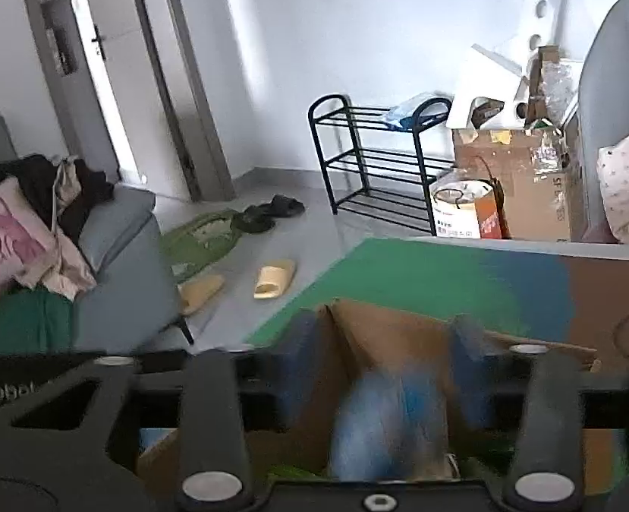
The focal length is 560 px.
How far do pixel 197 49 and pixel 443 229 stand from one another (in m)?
1.73

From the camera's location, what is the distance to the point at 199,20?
2.74m

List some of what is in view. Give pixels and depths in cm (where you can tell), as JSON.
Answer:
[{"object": "blue snack packet", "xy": [391, 420]}, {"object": "sofa", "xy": [126, 259], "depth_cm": 164.7}]

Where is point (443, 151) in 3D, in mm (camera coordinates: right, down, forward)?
(476, -384, 2037)

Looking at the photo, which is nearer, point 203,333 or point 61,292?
point 61,292

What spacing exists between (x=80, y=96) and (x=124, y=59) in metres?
0.86

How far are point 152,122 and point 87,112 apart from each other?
3.101 ft

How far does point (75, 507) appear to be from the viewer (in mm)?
55

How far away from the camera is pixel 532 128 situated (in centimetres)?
166.8

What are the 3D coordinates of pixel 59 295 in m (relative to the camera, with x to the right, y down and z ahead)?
(-0.736, 0.130, 1.517)

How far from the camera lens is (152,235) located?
67.12 inches

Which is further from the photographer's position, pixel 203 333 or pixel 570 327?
pixel 203 333

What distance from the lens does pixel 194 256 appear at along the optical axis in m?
2.52

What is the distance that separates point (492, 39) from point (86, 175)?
1508 millimetres

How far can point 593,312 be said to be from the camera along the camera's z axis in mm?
399

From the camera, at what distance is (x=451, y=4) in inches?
75.53

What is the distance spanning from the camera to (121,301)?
1.65 metres

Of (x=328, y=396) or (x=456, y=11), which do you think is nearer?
(x=328, y=396)
